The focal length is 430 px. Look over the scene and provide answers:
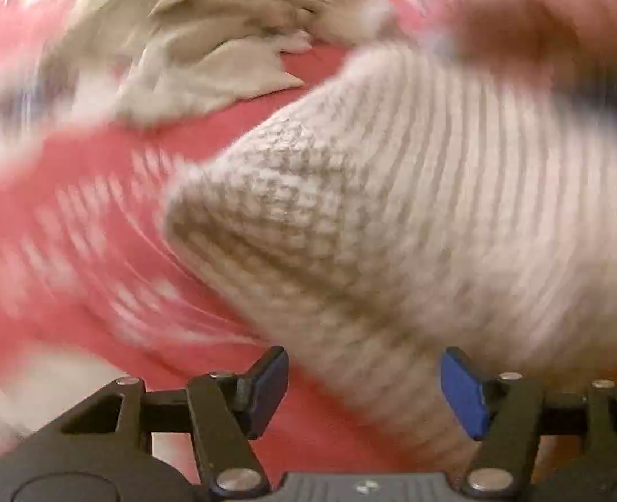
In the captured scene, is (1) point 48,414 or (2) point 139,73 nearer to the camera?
(1) point 48,414

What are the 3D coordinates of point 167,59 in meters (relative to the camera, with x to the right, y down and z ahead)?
(-0.152, -0.196, 0.389)

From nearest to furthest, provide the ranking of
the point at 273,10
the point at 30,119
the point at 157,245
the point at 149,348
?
1. the point at 149,348
2. the point at 157,245
3. the point at 30,119
4. the point at 273,10

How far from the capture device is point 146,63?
0.376 meters

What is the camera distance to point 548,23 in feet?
1.160

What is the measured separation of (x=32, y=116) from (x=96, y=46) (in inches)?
5.58

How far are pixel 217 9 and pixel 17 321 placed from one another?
1.380 ft

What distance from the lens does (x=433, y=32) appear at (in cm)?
43.0

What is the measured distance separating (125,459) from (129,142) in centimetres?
30.0

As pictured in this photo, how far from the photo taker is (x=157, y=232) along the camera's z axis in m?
0.256

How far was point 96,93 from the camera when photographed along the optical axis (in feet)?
1.134

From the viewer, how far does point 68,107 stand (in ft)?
1.073

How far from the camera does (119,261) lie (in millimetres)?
233

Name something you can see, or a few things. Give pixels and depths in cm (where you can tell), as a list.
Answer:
- knit [391, 220]
- red bedspread [20, 220]: 23.3 cm

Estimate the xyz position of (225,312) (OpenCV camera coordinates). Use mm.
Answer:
(-46, 33, 226)

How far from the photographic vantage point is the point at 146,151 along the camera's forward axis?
0.307 metres

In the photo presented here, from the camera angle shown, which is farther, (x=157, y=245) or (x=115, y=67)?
(x=115, y=67)

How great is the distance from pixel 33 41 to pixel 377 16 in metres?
0.532
